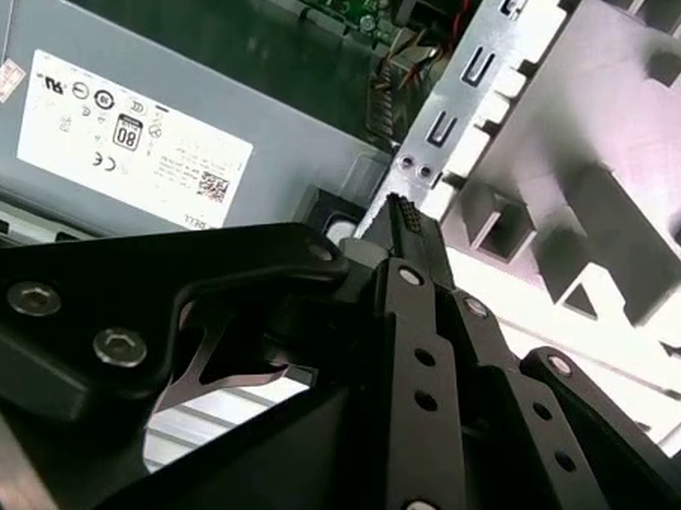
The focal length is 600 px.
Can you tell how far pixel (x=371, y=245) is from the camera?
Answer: Around 14.2 cm
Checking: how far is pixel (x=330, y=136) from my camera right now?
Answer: Around 21.0 cm
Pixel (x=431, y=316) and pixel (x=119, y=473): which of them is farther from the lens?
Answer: Pixel (x=431, y=316)
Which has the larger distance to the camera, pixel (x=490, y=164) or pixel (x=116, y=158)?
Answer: Pixel (x=490, y=164)
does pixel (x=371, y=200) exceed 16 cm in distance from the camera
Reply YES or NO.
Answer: YES
